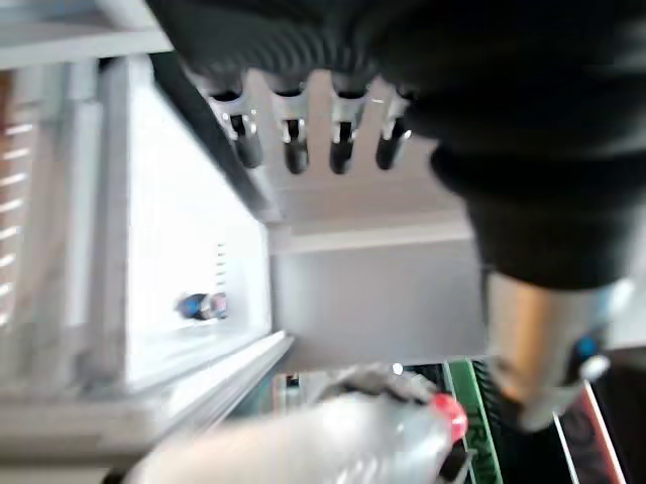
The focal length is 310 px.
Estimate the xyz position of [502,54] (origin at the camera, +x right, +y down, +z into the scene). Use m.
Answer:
(0.026, -0.031, 0.047)

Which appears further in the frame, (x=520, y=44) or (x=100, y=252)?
(x=100, y=252)

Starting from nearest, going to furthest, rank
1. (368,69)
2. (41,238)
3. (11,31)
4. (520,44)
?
1. (520,44)
2. (368,69)
3. (11,31)
4. (41,238)

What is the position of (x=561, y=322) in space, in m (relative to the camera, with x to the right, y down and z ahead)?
(0.068, 0.018, 0.092)

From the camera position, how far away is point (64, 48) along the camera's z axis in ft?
0.810

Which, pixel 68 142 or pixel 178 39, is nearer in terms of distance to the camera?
pixel 178 39

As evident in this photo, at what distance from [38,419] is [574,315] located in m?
0.369

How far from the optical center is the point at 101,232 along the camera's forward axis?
12.21 inches

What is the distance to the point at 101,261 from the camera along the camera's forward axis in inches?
11.90

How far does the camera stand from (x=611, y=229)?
0.063 m

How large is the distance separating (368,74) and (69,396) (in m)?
0.334

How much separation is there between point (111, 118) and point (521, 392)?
429 mm

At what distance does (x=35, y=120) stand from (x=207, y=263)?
0.291 m

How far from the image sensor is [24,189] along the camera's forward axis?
1.092 ft

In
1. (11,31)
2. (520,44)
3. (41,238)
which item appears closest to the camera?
(520,44)

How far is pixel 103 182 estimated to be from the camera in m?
0.325

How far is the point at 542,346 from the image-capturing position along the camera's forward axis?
105 mm

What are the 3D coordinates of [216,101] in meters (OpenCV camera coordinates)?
(-0.043, -0.061, 0.121)

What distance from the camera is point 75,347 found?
0.279 metres

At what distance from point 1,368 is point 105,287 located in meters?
0.114

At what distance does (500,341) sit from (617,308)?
3.5 cm

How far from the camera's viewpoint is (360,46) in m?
0.062

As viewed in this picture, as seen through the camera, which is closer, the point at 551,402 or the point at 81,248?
the point at 551,402
